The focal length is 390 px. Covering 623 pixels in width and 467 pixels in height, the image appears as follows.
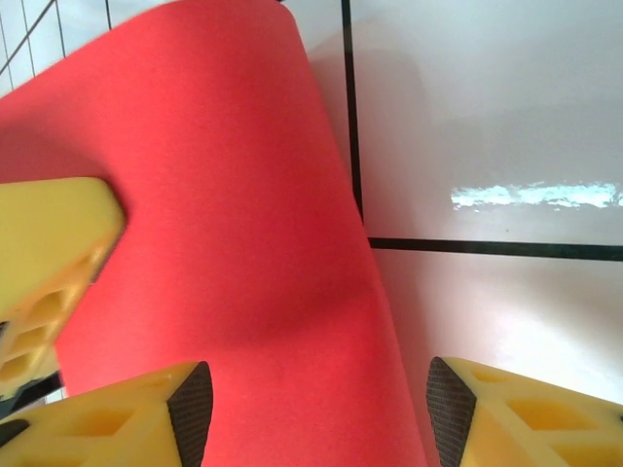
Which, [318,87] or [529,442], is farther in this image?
[318,87]

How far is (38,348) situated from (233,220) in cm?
6.2

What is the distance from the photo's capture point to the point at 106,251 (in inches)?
3.89

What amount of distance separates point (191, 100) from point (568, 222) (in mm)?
104

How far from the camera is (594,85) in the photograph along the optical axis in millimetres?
92

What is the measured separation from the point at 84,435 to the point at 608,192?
0.125 m

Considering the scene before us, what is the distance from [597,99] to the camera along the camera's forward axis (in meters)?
0.092

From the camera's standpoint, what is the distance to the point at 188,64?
100mm

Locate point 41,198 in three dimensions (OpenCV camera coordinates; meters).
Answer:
(-0.064, -0.009, 0.090)

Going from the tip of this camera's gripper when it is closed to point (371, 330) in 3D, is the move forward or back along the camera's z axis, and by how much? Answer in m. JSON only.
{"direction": "forward", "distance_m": 0.022}

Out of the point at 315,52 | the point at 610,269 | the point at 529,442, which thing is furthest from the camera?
the point at 315,52

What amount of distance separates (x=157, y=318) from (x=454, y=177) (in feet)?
0.312

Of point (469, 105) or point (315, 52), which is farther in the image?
point (315, 52)

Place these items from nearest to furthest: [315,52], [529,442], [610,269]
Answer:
[529,442] → [610,269] → [315,52]

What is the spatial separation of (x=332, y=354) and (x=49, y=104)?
0.340 ft

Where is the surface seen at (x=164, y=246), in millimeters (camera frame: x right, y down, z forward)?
(-38, 2, 99)

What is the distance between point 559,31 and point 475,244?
5.9 centimetres

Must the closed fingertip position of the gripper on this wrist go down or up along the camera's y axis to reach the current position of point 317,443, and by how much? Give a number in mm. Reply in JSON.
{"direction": "down", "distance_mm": 26}

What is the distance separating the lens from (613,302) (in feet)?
0.314

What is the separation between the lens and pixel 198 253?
100 millimetres

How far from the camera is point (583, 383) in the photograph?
0.103 m

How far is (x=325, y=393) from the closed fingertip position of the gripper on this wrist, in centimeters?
2.1

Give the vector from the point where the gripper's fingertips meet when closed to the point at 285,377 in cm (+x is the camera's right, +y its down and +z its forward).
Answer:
(-0.9, 0.5, 1.6)

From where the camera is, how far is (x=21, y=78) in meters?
0.425

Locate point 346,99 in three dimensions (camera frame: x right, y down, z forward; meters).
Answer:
(0.013, -0.051, 0.141)

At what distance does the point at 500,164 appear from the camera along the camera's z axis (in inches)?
4.29

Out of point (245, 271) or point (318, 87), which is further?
point (318, 87)
